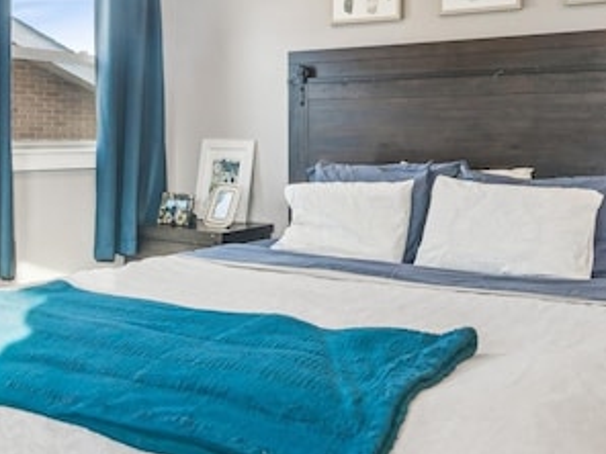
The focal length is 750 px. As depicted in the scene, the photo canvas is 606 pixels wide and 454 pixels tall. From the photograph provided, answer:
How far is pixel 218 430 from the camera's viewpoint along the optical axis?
1403 mm

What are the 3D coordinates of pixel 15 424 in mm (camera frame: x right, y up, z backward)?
(-586, -399, -1643)

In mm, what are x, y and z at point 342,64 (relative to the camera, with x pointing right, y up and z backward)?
(206, 834, -3789)

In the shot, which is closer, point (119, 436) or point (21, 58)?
point (119, 436)

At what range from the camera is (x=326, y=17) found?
3.88 metres

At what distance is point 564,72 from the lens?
3195 millimetres

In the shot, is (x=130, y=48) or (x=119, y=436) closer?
(x=119, y=436)

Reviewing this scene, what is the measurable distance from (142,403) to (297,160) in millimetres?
2574

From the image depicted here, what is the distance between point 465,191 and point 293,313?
1.16m

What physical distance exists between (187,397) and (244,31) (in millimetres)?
3032

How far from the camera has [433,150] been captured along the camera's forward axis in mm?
3556

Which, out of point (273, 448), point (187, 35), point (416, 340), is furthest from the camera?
point (187, 35)

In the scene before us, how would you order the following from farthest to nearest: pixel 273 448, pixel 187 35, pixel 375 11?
1. pixel 187 35
2. pixel 375 11
3. pixel 273 448

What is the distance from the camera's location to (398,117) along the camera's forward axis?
143 inches

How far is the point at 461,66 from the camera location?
11.3 feet

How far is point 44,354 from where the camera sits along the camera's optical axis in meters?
1.75

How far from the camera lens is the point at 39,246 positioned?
3839 millimetres

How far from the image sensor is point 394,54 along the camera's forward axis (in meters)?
3.63

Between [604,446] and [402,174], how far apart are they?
213cm

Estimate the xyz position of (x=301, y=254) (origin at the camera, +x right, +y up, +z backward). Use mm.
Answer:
(1, -109, -3155)

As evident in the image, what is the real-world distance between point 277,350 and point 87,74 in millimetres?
2906

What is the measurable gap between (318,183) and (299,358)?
6.61ft

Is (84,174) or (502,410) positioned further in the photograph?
(84,174)
